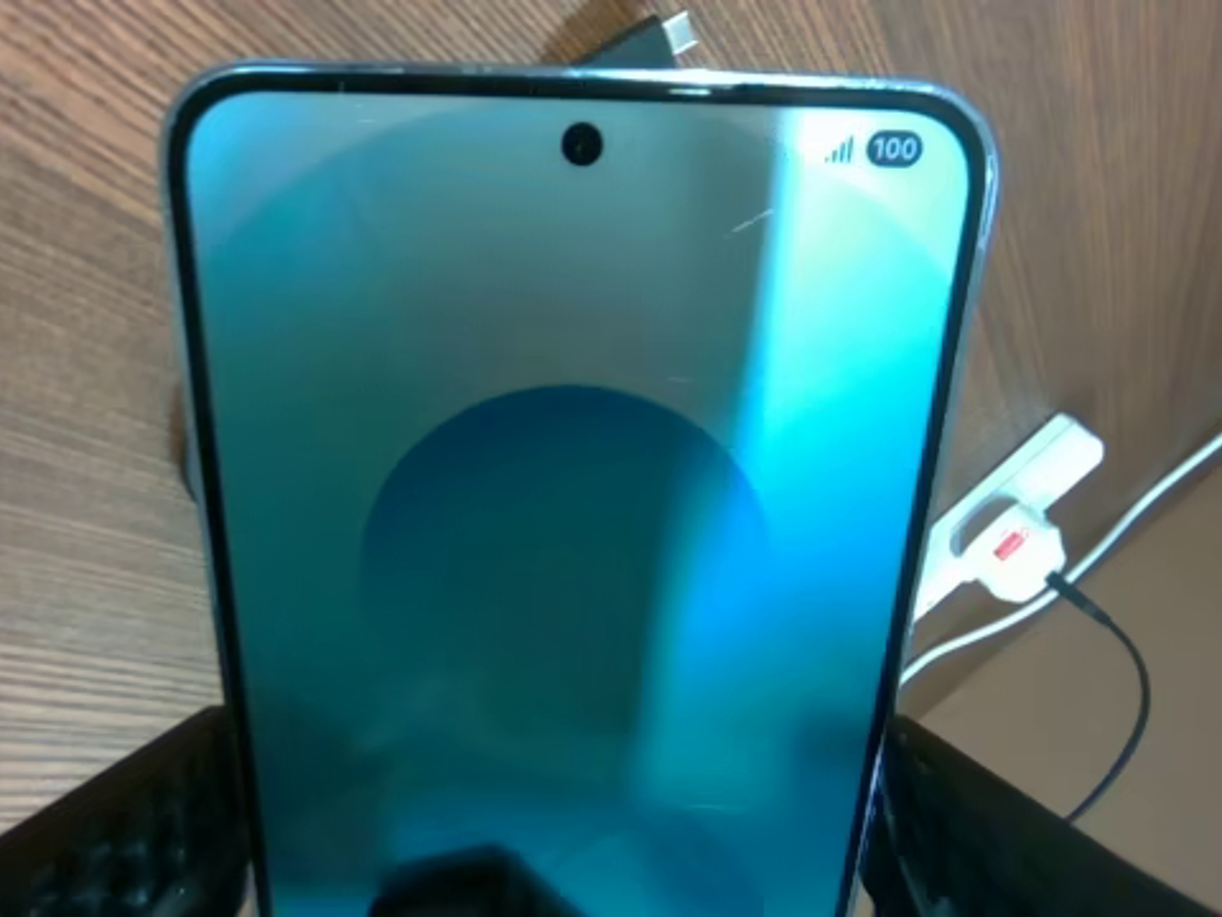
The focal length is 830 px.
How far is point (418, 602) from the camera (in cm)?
8.1
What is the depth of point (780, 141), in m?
0.07
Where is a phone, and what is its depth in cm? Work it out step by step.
Location: (579, 291)
Edge pixels: (202, 488), (928, 493)
Size in the image = sqrt((928 - 202)**2 + (493 - 488)**2) = 726 px
True size ~ 6.7 cm
Distance from the camera = focal length * true size / size in the image = 830 * 6.7 / 726 = 7.7 cm
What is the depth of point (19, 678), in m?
0.23
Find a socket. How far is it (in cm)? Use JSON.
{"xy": [1055, 459], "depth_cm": 47.1}
